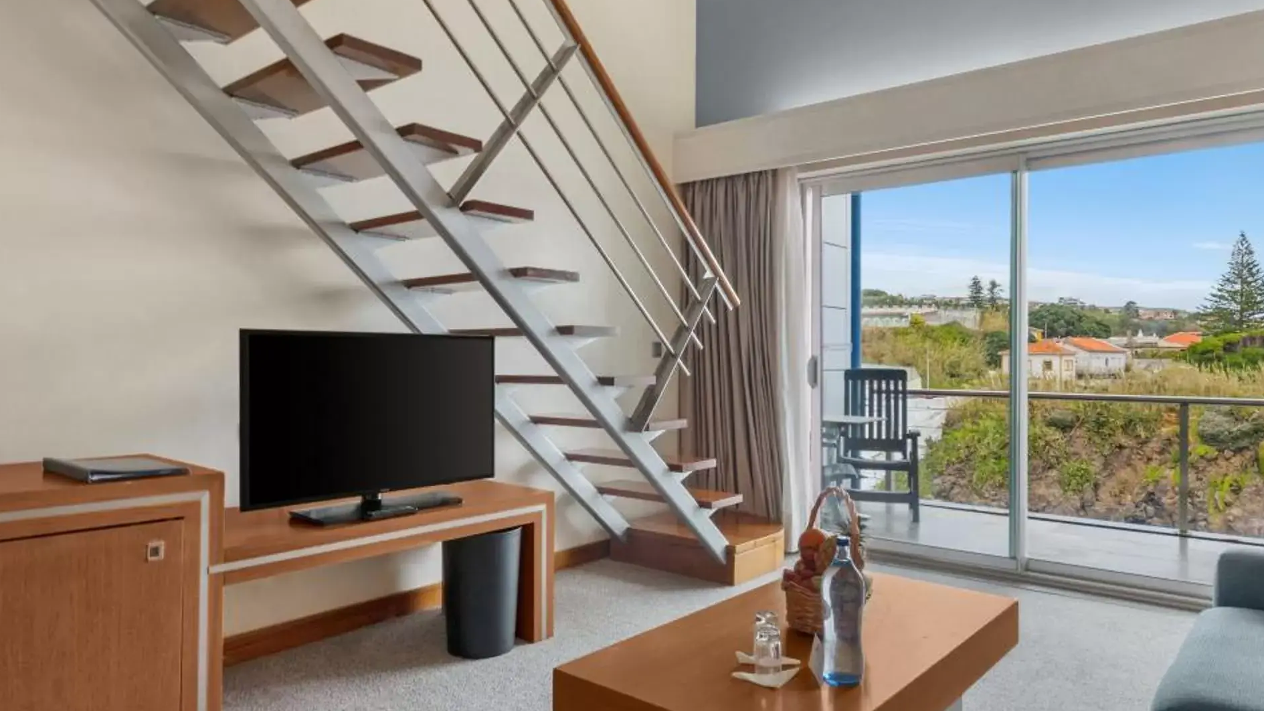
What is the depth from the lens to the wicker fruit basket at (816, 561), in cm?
214.3
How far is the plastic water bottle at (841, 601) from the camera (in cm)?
183.3
